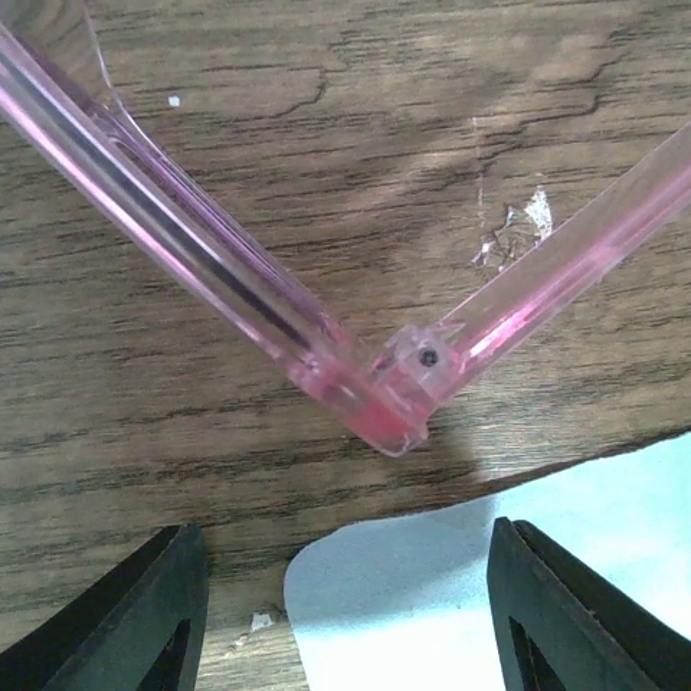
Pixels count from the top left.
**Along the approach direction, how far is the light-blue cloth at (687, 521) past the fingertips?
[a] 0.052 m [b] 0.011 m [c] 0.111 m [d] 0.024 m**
b

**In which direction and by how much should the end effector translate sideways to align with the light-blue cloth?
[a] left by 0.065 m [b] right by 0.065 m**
b

